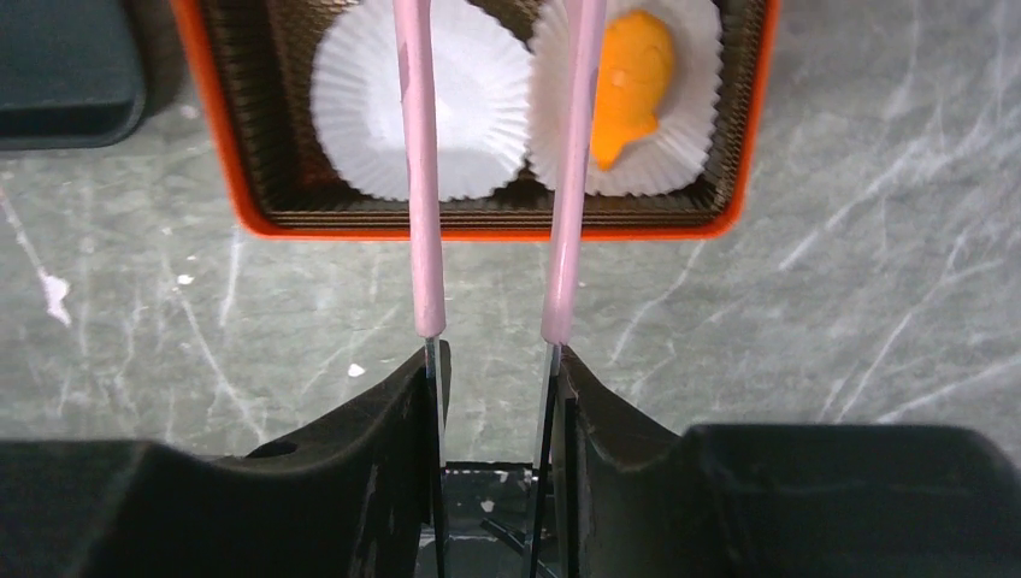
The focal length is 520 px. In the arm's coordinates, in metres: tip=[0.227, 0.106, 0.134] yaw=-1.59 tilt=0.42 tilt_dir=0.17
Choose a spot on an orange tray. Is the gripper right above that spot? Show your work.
Orange tray: pixel (249, 36)
Spot straight below the gripper: (531, 212)
Error right in the image ~ -0.109 m
Error up in the image ~ 0.081 m
Image right, in the arm's axes = (cos(yaw), sin(yaw)) = (cos(-1.59), sin(-1.59)) = (-0.019, -1.000)
Image up, in the arm's axes = (-sin(yaw), cos(yaw)) = (1.000, -0.019)
Move = error right * image right + error up * image up = -0.109 * (-0.019, -1.000) + 0.081 * (1.000, -0.019) = (0.083, 0.107) m
Goal = tip + move = (0.227, 0.106) + (0.083, 0.107) = (0.310, 0.213) m
Distance to move = sqrt(0.083**2 + 0.107**2) = 0.135 m
Lined up (within 0.02 m)? 0.135 >= 0.02, so no
